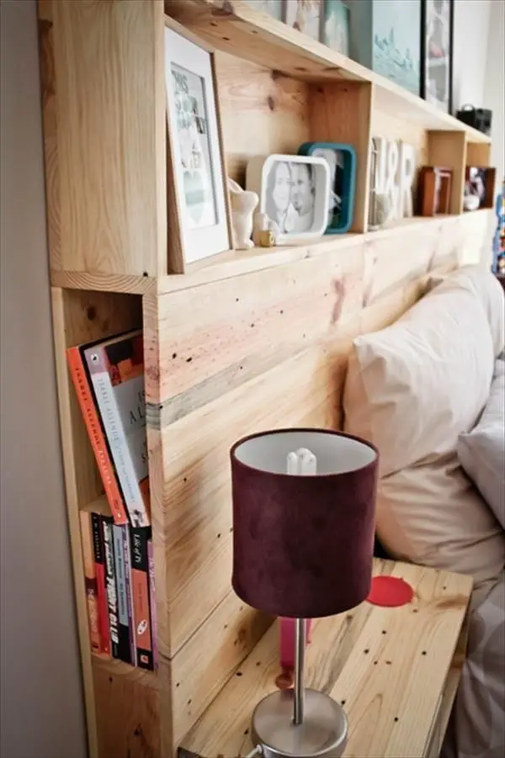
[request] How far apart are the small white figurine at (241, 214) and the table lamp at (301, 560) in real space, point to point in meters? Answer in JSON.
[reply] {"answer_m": 0.46}
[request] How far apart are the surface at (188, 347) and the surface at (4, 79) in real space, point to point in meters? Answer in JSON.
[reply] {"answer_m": 0.35}
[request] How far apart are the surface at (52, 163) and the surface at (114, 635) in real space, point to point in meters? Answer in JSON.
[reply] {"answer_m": 0.56}
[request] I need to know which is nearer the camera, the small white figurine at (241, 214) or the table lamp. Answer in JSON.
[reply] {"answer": "table lamp"}
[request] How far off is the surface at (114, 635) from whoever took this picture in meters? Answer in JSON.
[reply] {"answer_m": 1.32}
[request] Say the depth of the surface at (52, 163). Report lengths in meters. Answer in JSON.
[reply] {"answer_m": 1.19}
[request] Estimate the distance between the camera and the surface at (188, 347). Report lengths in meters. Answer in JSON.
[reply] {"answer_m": 1.24}
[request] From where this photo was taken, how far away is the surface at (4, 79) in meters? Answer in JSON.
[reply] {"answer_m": 1.13}
